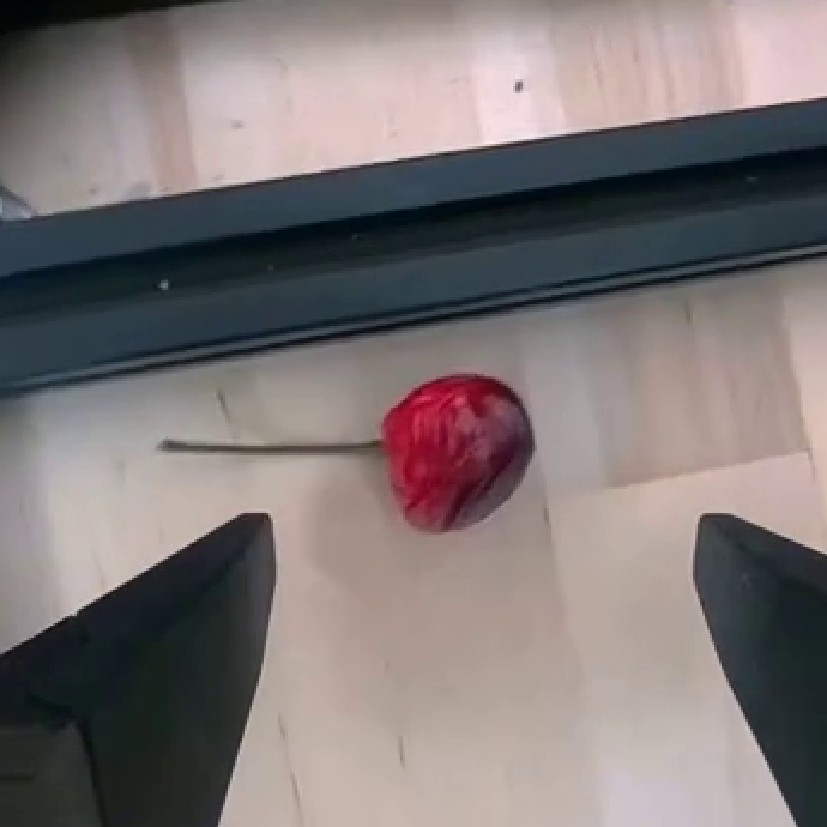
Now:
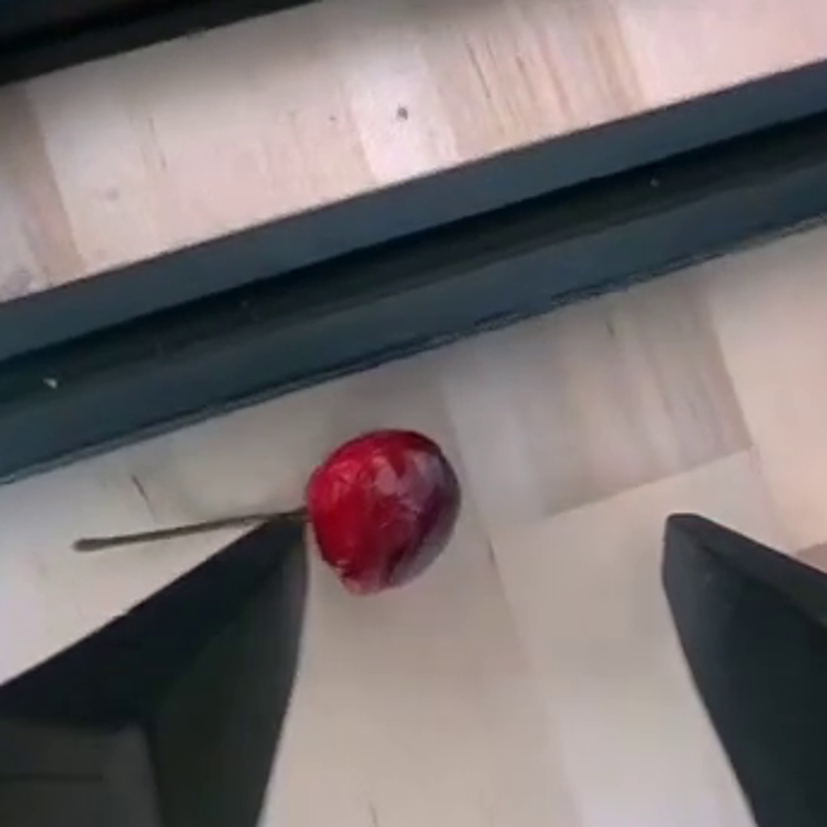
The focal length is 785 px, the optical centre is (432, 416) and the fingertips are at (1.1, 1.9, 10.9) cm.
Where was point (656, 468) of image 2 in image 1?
[714, 456]
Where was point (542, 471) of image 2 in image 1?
[609, 438]
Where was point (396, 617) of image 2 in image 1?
[454, 559]
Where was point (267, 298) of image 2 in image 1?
[372, 236]
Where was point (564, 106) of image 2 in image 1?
[670, 97]
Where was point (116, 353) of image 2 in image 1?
[229, 265]
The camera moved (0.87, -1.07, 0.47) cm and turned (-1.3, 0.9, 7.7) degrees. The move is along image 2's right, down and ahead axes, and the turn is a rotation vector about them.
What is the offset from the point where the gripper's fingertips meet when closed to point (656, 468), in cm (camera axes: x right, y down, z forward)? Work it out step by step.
Match in image 1: (714, 456)
Lens distortion: small
Corrected for the turn = (714, 456) rotated by (1.3, -0.9, -7.7) degrees = (702, 401)
Shift in y = 401 - 468 = -67 px
Pixels from centre = 401 - 416 = -15 px
Depth = (focal length * move down - pixels from centre * move ahead) / shift = (785 * (-1.07) - (-15) * 0.47) / (-67) = (-839.95 - (-7.05)) / (-67) = -832.9 / (-67) = 12.4 cm
Right of the camera = (x - centre x) * depth / focal length = (656 - 432) * 12.4 / 785 = 3.5 cm
Down from the camera = (y - centre y) * depth / focal length = (468 - 416) * 12.4 / 785 = 0.8 cm
From the fingertips = (right, down, depth) - fingertips = (3.5, 0.8, 12.4) - (1.1, 1.9, 10.9) = (2.4, -1.1, 1.5) cm
If I closed now, would that point be between the fingertips? no
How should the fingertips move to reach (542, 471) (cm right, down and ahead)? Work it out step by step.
Match in image 1: (609, 438)
Lens distortion: small
Corrected for the turn = (609, 438) rotated by (1.3, -0.9, -7.7) degrees = (596, 397)
Shift in y = 397 - 471 = -74 px
Pixels from centre = 397 - 416 = -19 px
Depth = (focal length * move down - pixels from centre * move ahead) / shift = (785 * (-1.07) - (-19) * 0.47) / (-74) = (-839.95 - (-8.93)) / (-74) = -831.02 / (-74) = 11.2 cm
Right of the camera = (x - centre x) * depth / focal length = (542 - 432) * 11.2 / 785 = 1.6 cm
Down from the camera = (y - centre y) * depth / focal length = (471 - 416) * 11.2 / 785 = 0.8 cm
From the fingertips = (right, down, depth) - fingertips = (1.6, 0.8, 11.2) - (1.1, 1.9, 10.9) = (0.5, -1.1, 0.3) cm
If I closed now, would that point be between the fingertips? maybe
